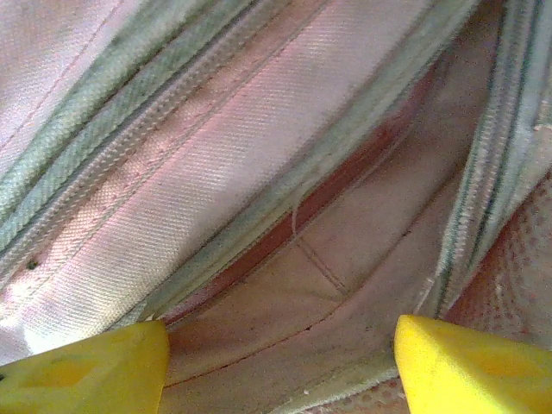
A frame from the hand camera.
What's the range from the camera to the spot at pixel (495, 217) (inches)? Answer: 3.7
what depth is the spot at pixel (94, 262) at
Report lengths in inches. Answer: 3.7
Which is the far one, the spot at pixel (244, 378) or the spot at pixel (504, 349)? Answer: spot at pixel (244, 378)
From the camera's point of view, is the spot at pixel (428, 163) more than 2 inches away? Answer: yes
